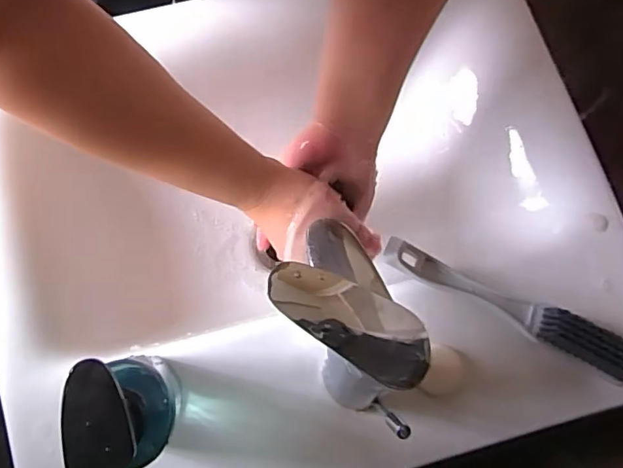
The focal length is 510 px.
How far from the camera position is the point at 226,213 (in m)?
0.560

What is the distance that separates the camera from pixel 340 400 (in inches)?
16.61

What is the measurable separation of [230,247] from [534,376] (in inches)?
11.70

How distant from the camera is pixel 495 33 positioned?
52.8 cm

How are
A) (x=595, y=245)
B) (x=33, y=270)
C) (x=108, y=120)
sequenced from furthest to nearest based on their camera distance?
(x=595, y=245) → (x=33, y=270) → (x=108, y=120)

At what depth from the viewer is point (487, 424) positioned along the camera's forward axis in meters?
0.439

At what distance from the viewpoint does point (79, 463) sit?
22.4cm

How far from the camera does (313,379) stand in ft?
1.392

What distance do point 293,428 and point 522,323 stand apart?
0.669ft

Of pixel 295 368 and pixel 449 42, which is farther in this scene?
pixel 449 42

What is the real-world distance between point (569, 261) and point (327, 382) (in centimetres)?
24.3

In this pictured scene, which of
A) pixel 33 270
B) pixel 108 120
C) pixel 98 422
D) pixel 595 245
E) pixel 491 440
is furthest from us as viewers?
pixel 595 245

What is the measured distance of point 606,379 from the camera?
46.5 cm

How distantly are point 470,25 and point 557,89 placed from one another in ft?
0.331

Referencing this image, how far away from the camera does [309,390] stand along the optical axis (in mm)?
424

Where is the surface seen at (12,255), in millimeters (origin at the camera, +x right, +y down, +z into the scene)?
(-254, 19, 392)

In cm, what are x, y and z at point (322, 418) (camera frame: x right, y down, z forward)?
(0.4, 14.5, 42.1)

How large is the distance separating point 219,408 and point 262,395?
0.036 metres

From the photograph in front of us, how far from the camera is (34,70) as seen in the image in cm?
25.5

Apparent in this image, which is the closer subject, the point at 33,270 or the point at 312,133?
the point at 33,270

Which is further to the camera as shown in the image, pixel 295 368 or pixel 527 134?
pixel 527 134

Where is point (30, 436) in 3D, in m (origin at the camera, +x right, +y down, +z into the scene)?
(-0.218, 0.157, 0.367)

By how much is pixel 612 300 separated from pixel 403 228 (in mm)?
181
